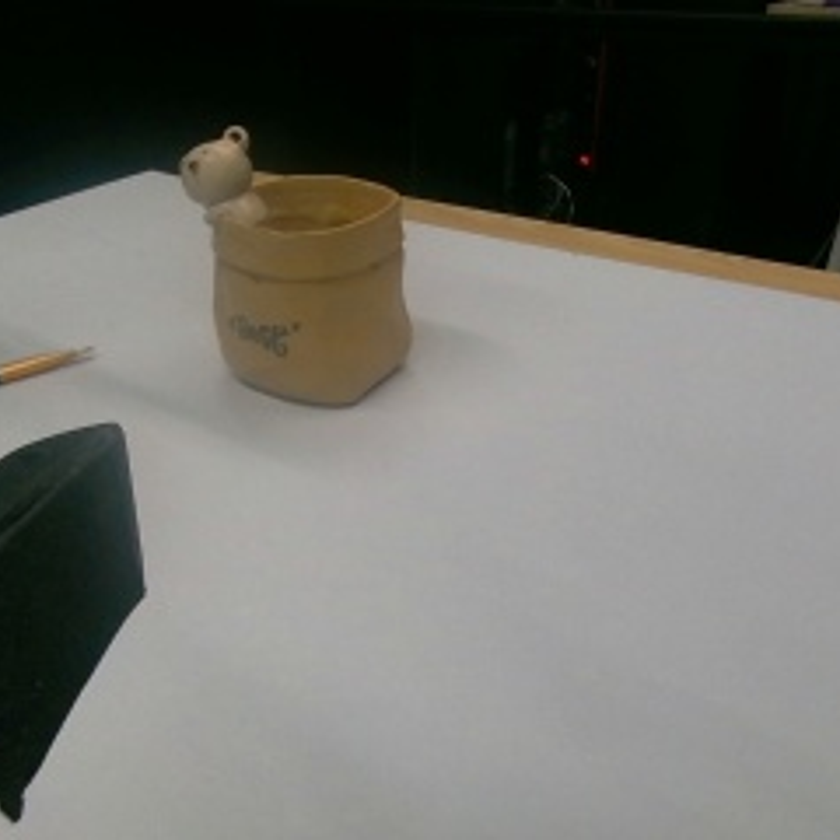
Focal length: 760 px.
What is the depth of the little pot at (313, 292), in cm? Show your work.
True span ≈ 7.8 cm
Opposite edges: (216, 283), (403, 240)
Span in the image = √((403 − 216)² + (283 − 240)²) = 192 px
Distance from the camera = focal length × true span ÷ span in the image = 760 × 7.8 ÷ 192 = 30.9 cm
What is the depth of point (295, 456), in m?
0.292
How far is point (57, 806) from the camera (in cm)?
17.5
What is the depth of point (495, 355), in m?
0.355
